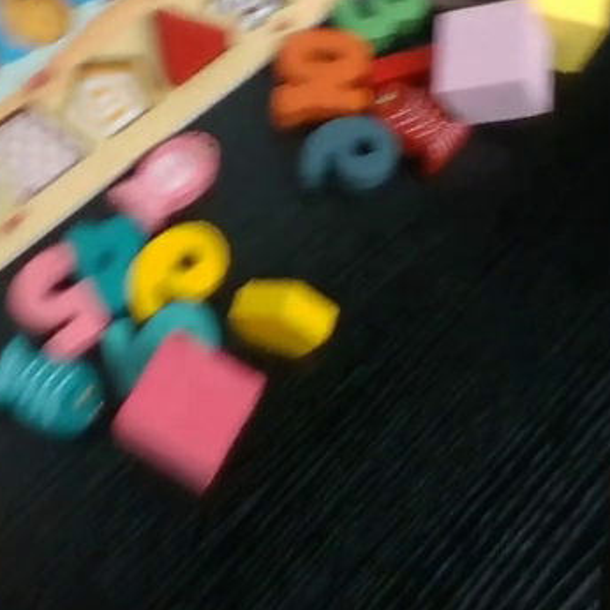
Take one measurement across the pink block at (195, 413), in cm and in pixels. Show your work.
Real size ≈ 3.8 cm
Edges: (139, 380), (235, 436)
Size in the image = √((235 - 139)² + (436 - 380)²) = 111 px
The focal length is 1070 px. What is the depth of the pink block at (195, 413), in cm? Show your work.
Depth = focal length × real size / size in the image = 1070 × 3.8 / 111 = 36.6 cm
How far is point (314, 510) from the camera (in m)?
0.096
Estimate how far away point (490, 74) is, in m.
0.425
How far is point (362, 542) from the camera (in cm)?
37.5
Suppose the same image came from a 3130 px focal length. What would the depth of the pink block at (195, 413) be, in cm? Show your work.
Depth = focal length × real size / size in the image = 3130 × 3.8 / 111 = 107.2 cm
